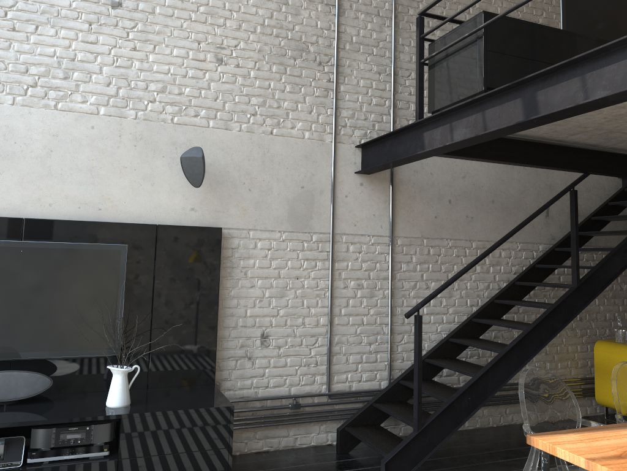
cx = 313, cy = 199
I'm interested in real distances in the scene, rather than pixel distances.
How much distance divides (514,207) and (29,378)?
439 cm

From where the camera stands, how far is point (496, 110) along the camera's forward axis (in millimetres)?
3178

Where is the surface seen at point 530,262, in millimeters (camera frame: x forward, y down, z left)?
(5398, 622, -2162)

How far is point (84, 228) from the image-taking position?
3.80m

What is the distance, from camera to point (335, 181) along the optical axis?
4.66m

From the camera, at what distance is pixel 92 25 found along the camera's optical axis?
159 inches

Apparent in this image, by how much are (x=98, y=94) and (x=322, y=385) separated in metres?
2.87

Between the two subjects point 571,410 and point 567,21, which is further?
point 567,21

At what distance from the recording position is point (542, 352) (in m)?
5.34

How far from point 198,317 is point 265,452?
120cm

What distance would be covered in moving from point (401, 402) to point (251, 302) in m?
1.48

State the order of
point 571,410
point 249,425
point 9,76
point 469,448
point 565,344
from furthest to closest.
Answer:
point 565,344, point 469,448, point 249,425, point 9,76, point 571,410

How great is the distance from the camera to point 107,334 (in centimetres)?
373

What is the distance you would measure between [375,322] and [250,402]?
1234 mm

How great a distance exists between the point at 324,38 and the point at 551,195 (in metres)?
2.84

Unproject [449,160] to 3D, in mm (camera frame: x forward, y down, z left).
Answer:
(5128, -371, -1289)

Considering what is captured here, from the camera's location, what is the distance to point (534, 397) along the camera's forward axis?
113 inches

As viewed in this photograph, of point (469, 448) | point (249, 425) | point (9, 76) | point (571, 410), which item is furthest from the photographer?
point (469, 448)

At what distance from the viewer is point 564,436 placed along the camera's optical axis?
2453 mm

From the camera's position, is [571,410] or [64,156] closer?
[571,410]

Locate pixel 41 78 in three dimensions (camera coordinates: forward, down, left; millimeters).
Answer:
(3873, -866, 1941)

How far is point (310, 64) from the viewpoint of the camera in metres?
4.68
